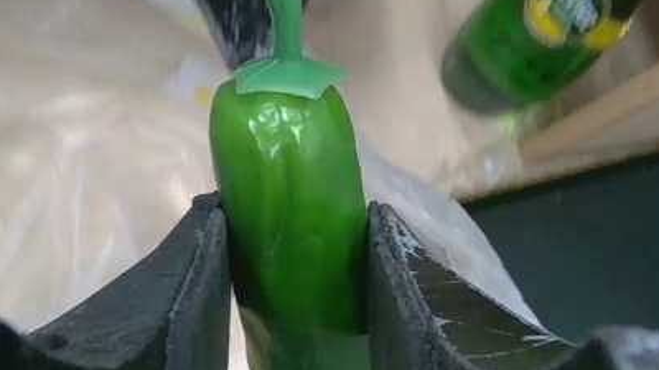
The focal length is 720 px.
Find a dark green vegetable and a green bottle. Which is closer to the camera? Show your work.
Dark green vegetable: at (277, 127), depth ~ 12.2 cm
Green bottle: at (549, 20), depth ~ 35.1 cm
Compare the depths: 12.2 < 35.1
Closer to the camera: dark green vegetable
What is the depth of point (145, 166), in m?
0.38
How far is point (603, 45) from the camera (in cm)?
35.3
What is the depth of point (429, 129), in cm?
43.5
